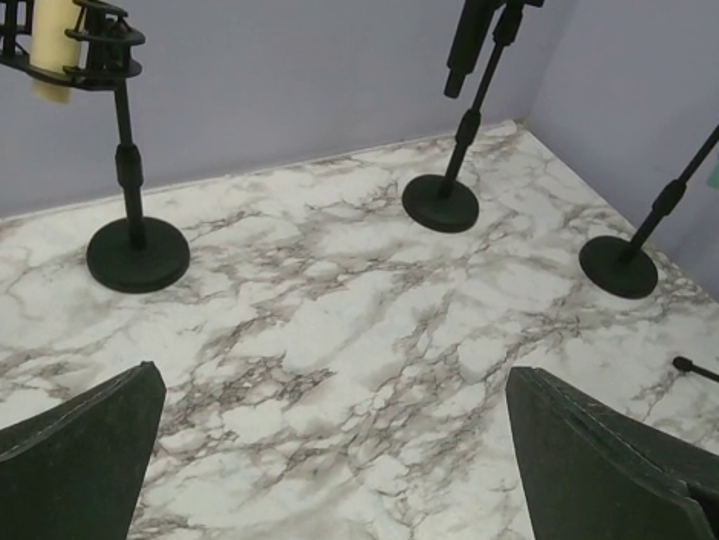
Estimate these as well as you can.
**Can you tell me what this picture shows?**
Two dark gripper fingers reach over a white marble-patterned surface where black stands with round bases are set out near pale purplish-grey walls.

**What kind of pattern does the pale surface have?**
Grey-brown marble-like veining

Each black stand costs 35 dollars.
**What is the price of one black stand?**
35 dollars

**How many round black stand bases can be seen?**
There are three round black bases in view.

**how about the table at pixel x=329, y=378, is it farther than 31 centimetres from the camera**
Yep.

